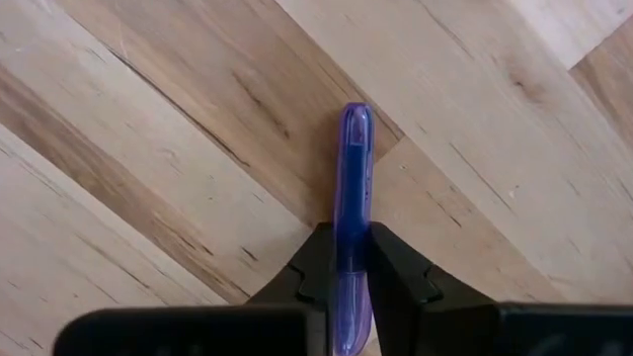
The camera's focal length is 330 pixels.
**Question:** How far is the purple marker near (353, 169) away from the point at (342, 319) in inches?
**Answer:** 1.7 inches

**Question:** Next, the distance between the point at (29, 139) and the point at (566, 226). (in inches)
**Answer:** 5.6 inches

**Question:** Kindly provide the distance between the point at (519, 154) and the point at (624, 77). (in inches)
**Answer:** 1.1 inches

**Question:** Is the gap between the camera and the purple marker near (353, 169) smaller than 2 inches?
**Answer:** No

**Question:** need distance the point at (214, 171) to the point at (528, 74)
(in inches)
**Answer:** 3.1 inches

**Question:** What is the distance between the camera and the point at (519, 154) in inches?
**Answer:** 3.1 inches

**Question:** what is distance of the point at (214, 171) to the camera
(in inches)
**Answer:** 3.3 inches

